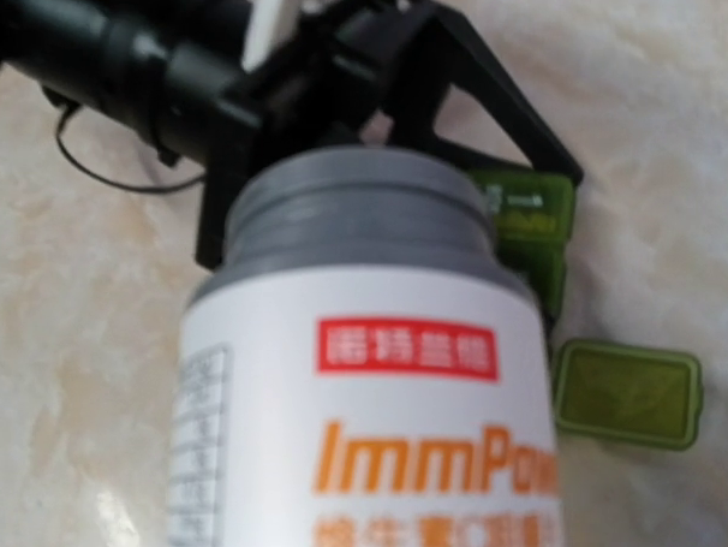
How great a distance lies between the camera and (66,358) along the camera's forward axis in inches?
9.22

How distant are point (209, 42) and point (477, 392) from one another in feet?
0.484

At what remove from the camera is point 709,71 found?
253mm

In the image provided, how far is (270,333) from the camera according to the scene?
6.3 centimetres

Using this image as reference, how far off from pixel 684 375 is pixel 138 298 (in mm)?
202

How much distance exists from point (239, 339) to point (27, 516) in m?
0.191

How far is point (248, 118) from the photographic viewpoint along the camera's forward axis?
14.1 centimetres

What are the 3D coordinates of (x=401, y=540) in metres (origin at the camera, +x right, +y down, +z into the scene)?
(0.003, 0.024, 0.053)

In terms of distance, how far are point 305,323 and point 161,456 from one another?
0.165 m

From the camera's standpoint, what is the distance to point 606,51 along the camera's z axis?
27.3 cm

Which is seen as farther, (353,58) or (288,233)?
(353,58)

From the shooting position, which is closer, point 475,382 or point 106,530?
point 475,382

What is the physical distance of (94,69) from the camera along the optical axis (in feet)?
0.584

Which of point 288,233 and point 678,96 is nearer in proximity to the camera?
point 288,233

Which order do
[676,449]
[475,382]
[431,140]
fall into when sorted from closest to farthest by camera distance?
1. [475,382]
2. [676,449]
3. [431,140]

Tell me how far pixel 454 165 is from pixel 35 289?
194 mm

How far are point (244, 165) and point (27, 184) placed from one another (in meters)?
0.222

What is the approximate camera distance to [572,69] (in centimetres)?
26.9

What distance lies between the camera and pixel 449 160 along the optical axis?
9.25 inches

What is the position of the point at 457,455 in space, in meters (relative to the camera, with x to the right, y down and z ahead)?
(0.009, 0.018, 0.058)

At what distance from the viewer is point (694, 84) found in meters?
0.250

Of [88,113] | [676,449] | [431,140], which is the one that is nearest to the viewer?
[676,449]

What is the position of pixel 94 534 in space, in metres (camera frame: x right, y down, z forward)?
(-0.092, 0.089, 0.190)
